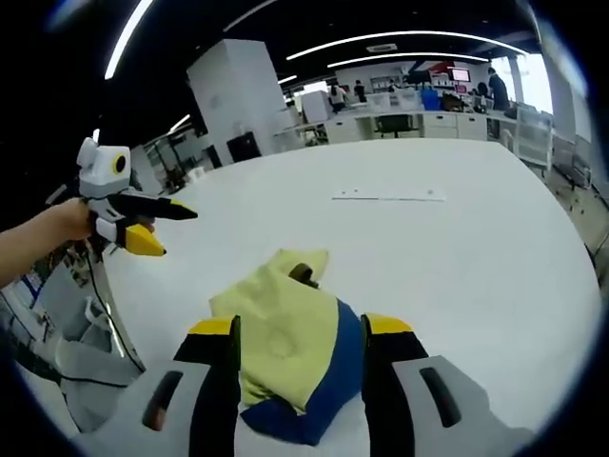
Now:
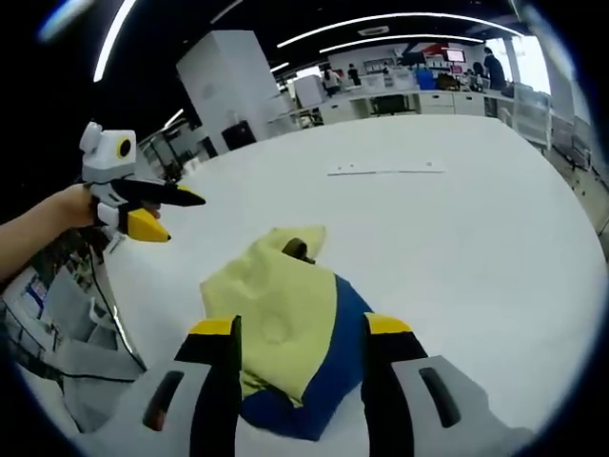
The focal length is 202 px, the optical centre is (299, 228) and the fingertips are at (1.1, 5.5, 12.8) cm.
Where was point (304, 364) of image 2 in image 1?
[307, 376]
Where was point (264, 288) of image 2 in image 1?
[273, 308]
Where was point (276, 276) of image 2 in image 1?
[284, 298]
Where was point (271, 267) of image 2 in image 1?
[279, 290]
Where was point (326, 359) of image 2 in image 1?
[328, 372]
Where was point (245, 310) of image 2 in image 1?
[253, 328]
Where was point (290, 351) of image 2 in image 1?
[295, 365]
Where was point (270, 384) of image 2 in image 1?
[275, 394]
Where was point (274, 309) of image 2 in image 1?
[281, 327]
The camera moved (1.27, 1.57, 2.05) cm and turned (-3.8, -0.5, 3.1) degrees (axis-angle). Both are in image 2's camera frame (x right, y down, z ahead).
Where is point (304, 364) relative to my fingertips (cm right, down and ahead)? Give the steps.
Same point in image 1: (307, 376)
Lens distortion: too large to triangulate
Estimated depth ≈ 14.7 cm
Right of the camera ≈ 0.4 cm
Down from the camera ≈ 11.8 cm
From the fingertips = (right, down, depth) - fingertips = (0.4, 11.8, 14.7) - (1.1, 5.5, 12.8) = (-0.7, 6.3, 1.9) cm
Is that point where the fingertips would close? no
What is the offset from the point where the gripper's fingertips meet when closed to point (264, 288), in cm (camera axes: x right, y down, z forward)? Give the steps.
Same point in image 1: (273, 308)
Lens distortion: small
Without the rotation = (273, 308) rotated by (3.8, 0.5, -3.1) degrees = (279, 294)
Parallax in x = 279 - 264 = 15 px
Pixels from centre = 279 - 299 = -20 px
Depth = (focal length * move right - pixels from centre * move ahead) / parallax = (202 * 1.27 - (-20) * 2.05) / 15 = (256.54 - (-41)) / 15 = 297.54 / 15 = 19.8 cm
Right of the camera ≈ -3.7 cm
Down from the camera ≈ 6.1 cm
From the fingertips = (right, down, depth) - fingertips = (-3.7, 6.1, 19.8) - (1.1, 5.5, 12.8) = (-4.8, 0.6, 7.0) cm
Is that point where the fingertips would close? no
